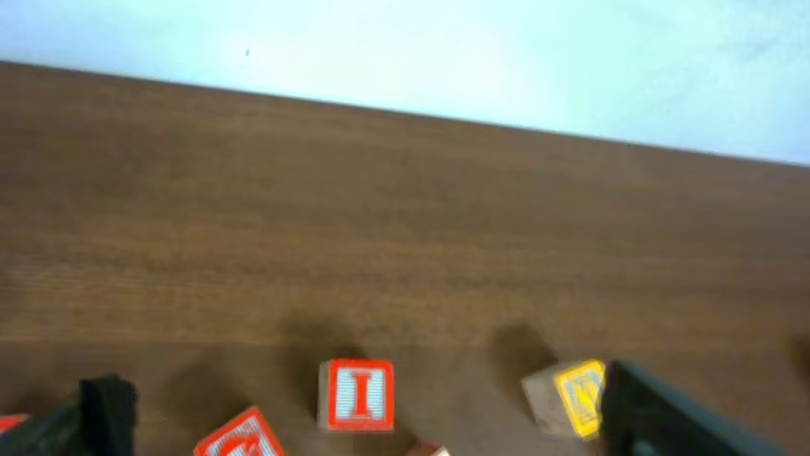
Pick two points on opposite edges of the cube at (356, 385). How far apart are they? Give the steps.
Actual size ≈ 3.1 cm
Endpoints: (356, 359), (356, 430)
Size in pixels = 430 − 359 = 71 px
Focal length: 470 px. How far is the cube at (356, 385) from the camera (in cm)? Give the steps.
Depth = focal length × actual size ÷ size in pixels = 470 × 3.1 ÷ 71 = 20.5 cm
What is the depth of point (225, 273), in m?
0.24
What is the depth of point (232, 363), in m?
0.23
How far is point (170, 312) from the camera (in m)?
0.23
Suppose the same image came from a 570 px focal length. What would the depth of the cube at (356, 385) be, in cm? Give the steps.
Depth = focal length × actual size ÷ size in pixels = 570 × 3.1 ÷ 71 = 24.9 cm
